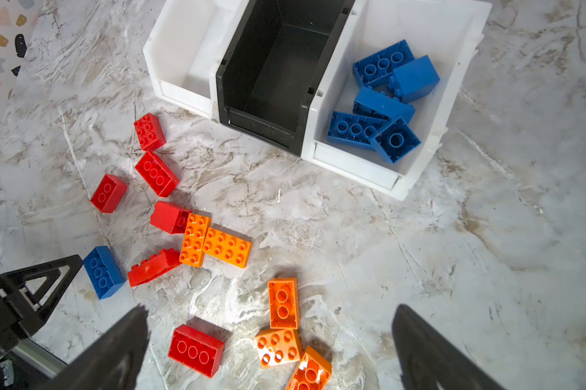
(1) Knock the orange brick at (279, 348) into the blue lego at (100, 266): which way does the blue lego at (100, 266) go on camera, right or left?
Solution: left
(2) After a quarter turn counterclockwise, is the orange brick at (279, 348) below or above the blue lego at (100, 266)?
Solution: above
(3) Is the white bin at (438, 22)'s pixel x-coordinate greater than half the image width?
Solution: yes
